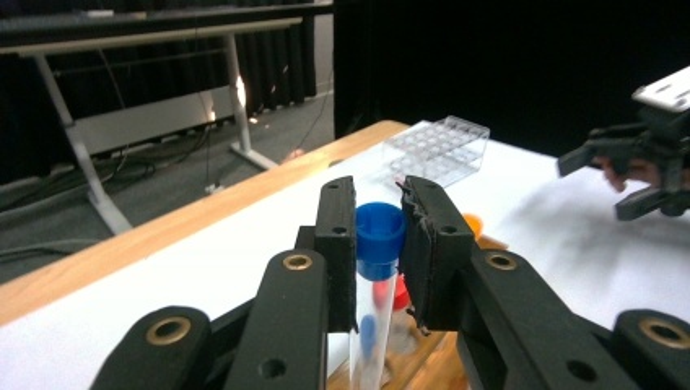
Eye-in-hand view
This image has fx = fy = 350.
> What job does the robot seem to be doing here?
It seems to be handling capped tubes at a table, perhaps to sort them or put them in a rack.
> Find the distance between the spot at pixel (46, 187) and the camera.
1.690 metres
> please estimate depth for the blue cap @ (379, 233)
0.098 metres
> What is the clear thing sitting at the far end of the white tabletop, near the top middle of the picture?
It is a clear plastic rack or box divided into a grid of compartments.
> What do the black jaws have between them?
They have a clear tube with a blue cap between them.
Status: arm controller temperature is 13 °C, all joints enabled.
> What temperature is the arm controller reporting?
13 °C
